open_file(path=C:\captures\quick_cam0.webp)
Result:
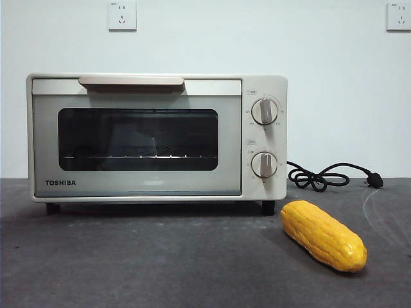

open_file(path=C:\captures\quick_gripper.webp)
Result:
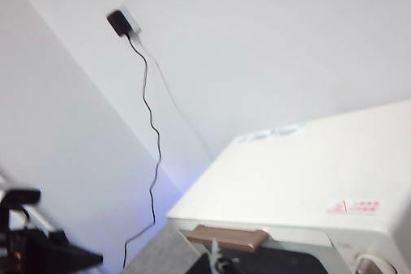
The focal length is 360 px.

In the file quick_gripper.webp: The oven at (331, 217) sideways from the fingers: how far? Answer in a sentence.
The left/right displacement of the oven at (331, 217) relative to the tool tip is 10.8 centimeters right.
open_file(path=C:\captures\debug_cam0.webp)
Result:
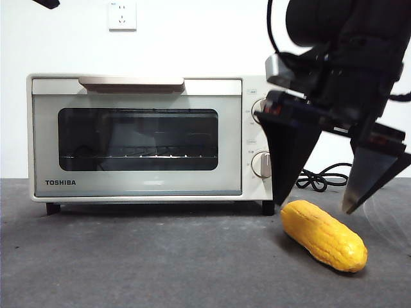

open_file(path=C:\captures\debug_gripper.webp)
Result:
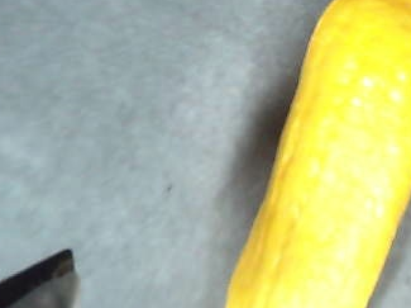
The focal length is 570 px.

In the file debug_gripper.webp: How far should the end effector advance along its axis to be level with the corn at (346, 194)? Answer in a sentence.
In the gripper's forward direction, the gap from the tips to the corn at (346, 194) measures 0.7 centimeters.
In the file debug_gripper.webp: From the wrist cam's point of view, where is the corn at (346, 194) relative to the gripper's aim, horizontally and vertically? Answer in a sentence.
Pointing the fingers straight at the corn at (346, 194) calls for a shift of 1.7 centimeters right and 1.5 centimeters up.
